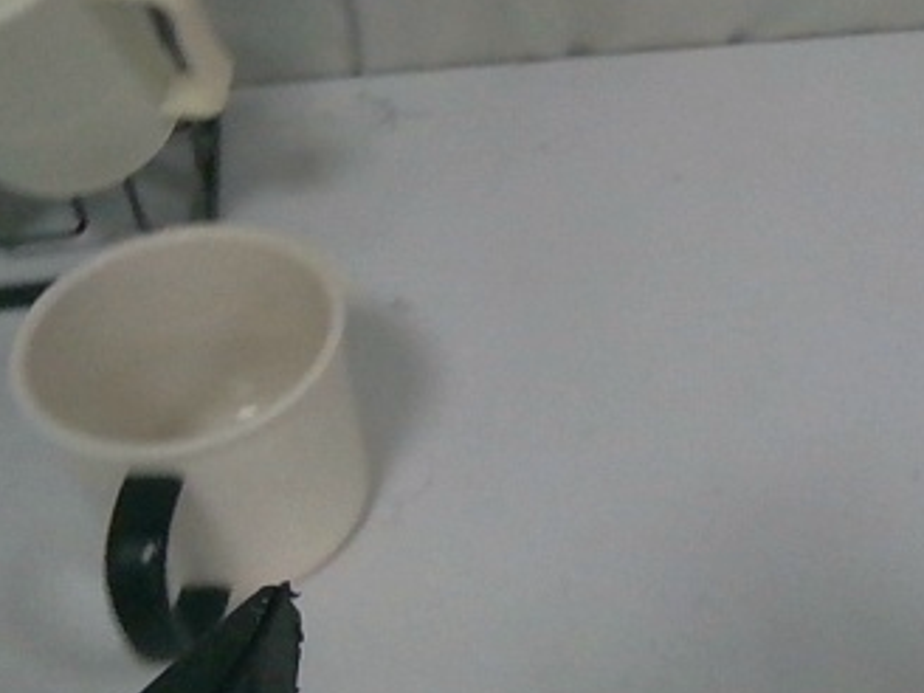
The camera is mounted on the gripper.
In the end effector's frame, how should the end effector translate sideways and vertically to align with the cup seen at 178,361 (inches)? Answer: left 6, down 5
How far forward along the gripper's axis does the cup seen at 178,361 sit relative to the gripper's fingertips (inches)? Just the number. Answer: 10
